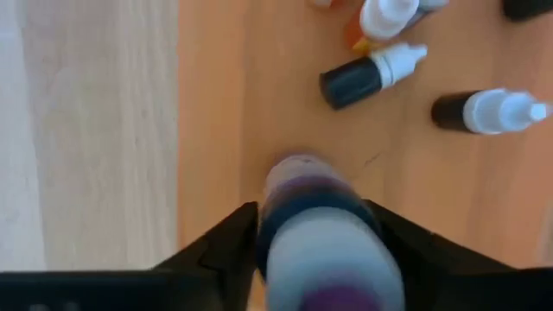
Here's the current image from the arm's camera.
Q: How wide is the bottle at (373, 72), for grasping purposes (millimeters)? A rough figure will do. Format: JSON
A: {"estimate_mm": 15}
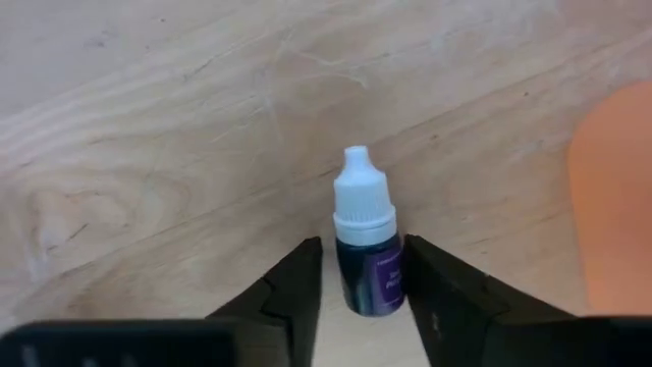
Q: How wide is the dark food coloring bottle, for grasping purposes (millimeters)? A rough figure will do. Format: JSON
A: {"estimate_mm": 18}
